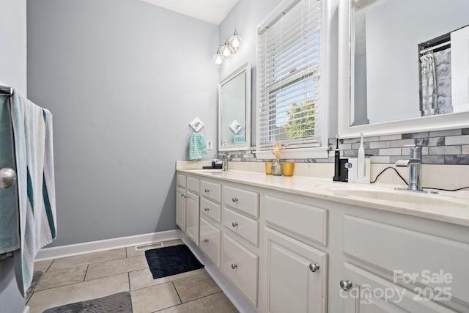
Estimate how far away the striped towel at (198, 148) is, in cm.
272.7
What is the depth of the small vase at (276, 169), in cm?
174.1
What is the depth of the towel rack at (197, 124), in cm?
279.9
